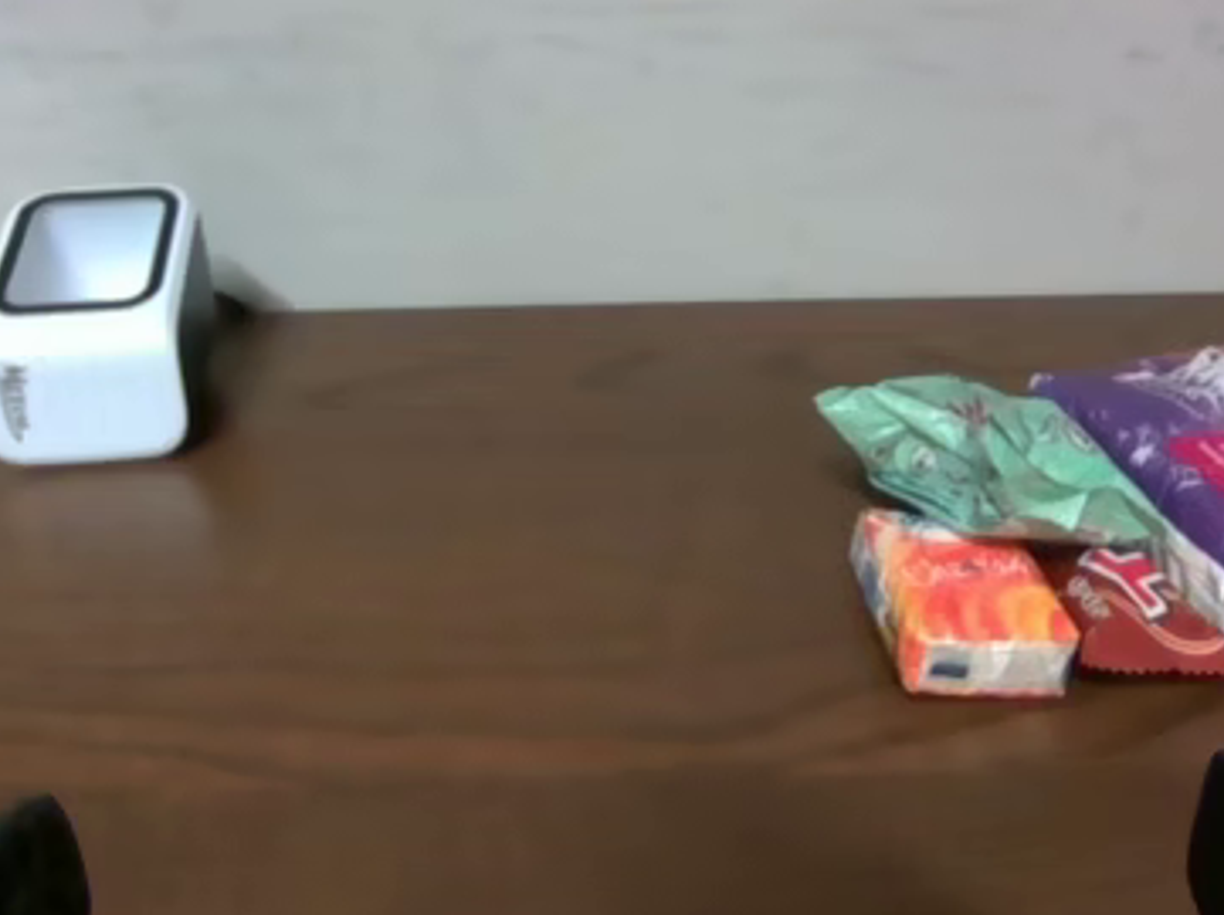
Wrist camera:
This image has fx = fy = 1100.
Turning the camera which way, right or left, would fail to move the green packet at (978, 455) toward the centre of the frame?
left

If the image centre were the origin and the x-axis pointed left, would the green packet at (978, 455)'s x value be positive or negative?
negative

